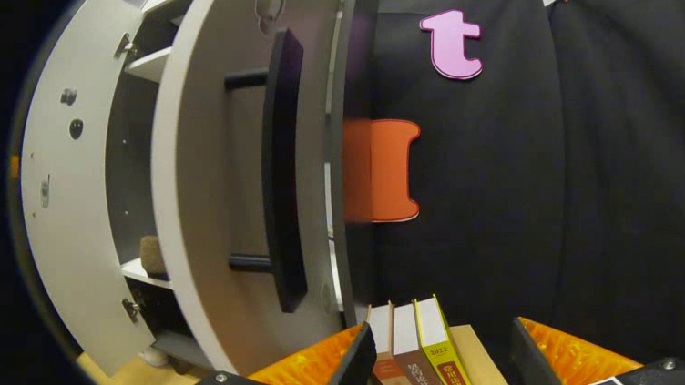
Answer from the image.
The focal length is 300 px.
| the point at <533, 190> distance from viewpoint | 76.4 centimeters |
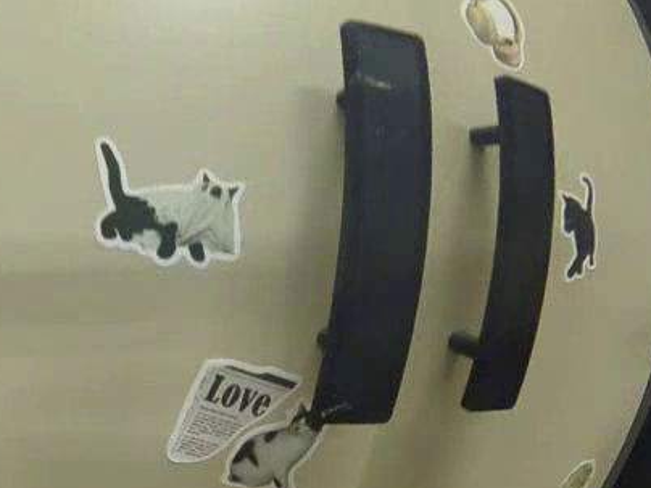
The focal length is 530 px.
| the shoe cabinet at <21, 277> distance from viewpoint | 16.0 centimeters |
